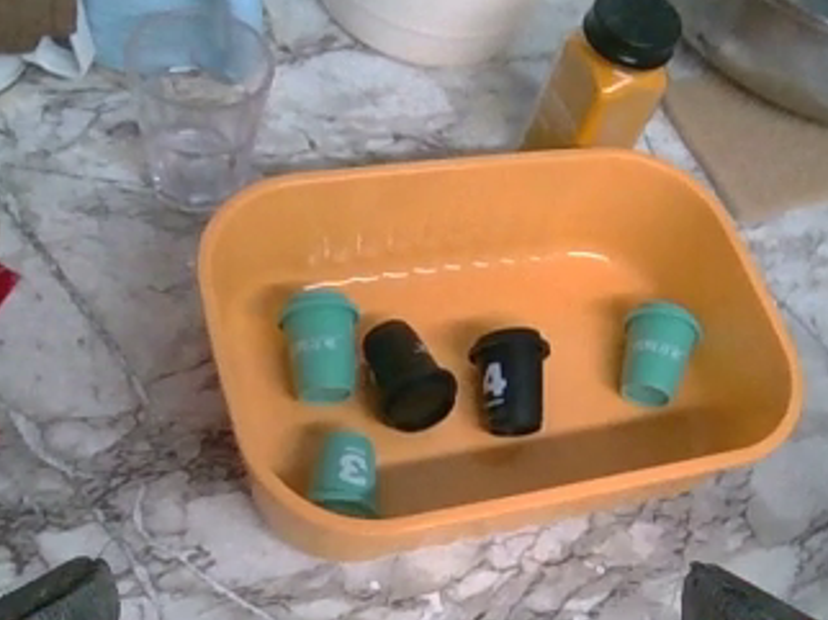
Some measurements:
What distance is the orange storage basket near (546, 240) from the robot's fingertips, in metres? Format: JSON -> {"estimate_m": 0.378}
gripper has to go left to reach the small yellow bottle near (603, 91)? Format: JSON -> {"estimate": false}
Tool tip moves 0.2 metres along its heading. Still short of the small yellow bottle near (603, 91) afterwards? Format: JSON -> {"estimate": true}
